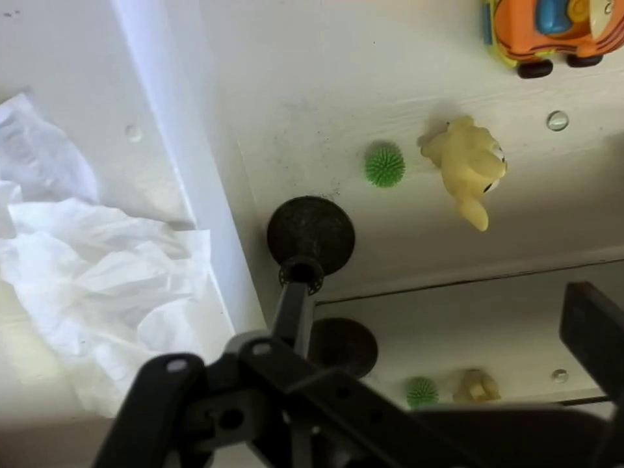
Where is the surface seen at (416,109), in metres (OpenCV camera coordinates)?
(0.100, -0.120, 0.452)

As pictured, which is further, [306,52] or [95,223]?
[306,52]

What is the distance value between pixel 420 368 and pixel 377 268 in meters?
0.151

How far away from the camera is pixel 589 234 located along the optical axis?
0.486 metres

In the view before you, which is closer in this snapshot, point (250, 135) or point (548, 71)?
point (548, 71)

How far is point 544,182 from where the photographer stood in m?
0.468

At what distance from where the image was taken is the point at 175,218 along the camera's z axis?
284 millimetres

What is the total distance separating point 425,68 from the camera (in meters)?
0.436

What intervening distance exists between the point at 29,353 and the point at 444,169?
34.3 centimetres

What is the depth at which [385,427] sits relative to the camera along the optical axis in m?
0.082

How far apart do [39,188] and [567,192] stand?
1.490 feet

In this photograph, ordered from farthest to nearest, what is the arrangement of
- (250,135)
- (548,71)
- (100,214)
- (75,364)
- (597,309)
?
(250,135), (548,71), (75,364), (100,214), (597,309)

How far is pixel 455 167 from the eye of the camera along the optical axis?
1.260ft

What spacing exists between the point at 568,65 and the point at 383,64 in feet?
0.555

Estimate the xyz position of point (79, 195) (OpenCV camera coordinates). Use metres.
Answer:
(-0.127, -0.021, 0.274)

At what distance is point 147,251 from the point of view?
0.923 feet

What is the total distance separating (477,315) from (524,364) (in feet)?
0.312

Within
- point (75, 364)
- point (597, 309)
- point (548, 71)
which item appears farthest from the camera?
point (548, 71)

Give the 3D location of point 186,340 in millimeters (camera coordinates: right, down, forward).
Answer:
(-80, 68, 310)

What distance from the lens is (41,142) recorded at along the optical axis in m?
0.268

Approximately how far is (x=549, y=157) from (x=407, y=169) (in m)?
0.141

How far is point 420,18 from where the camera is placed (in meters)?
0.420

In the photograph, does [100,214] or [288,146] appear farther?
[288,146]
